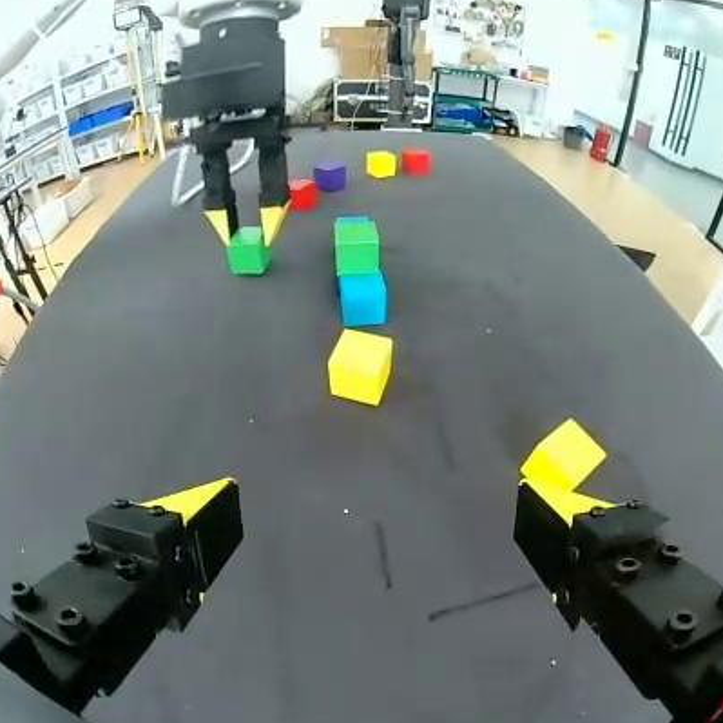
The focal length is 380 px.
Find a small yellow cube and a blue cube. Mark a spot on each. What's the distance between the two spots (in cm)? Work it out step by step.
Small yellow cube: at (383, 163), depth ≈ 48.8 cm
Blue cube: at (363, 290), depth ≈ 26.3 cm
Offset across the image ≈ 21.9 cm
Depth offset = 48.8 − 26.3 = 22.5 cm
Total distance = √(offset across the image² + depth offset²) = √(21.9² + 22.5²) = 31.4 cm
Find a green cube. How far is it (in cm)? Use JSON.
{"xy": [249, 256], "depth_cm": 30.0}
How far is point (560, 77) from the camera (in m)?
3.639
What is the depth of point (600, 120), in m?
3.697
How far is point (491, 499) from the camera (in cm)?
19.0
